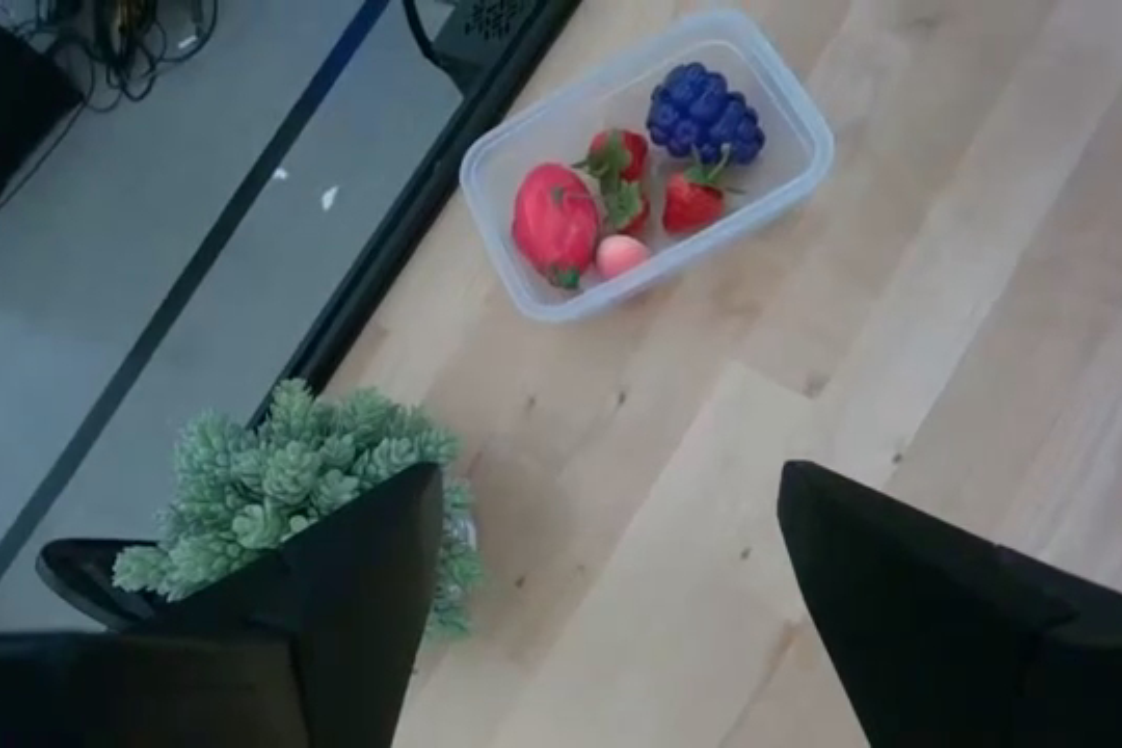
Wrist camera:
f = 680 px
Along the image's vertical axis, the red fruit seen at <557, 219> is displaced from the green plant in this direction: up.
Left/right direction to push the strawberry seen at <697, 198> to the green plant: left.
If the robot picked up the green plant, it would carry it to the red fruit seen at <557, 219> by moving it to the right in the frame.
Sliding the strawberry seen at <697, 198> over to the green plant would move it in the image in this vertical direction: down.
